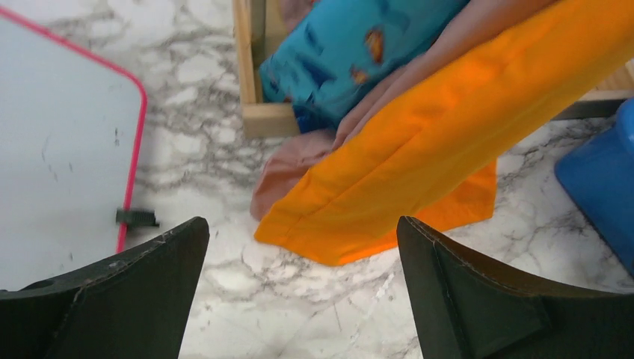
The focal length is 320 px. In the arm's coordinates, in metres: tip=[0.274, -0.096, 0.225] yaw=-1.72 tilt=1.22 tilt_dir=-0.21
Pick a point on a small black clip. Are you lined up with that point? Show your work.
Small black clip: pixel (137, 218)
Where the gripper would land if lowered vertically: (278, 268)
Offset right in the image: about -0.133 m
Offset up in the image: about 0.039 m
Image right, in the arm's axes = (cos(yaw), sin(yaw)) = (cos(-1.72), sin(-1.72)) = (-0.149, -0.989)
Image up, in the arm's axes = (-sin(yaw), cos(yaw)) = (0.989, -0.149)
Move = offset right * image right + offset up * image up = -0.133 * (-0.149, -0.989) + 0.039 * (0.989, -0.149) = (0.058, 0.126) m
Target = tip + move = (0.274, -0.096) + (0.058, 0.126) = (0.332, 0.030) m
Length of the move = sqrt(0.058^2 + 0.126^2) = 0.139 m
Lined up (within 0.02 m)? 0.139 >= 0.02, so no
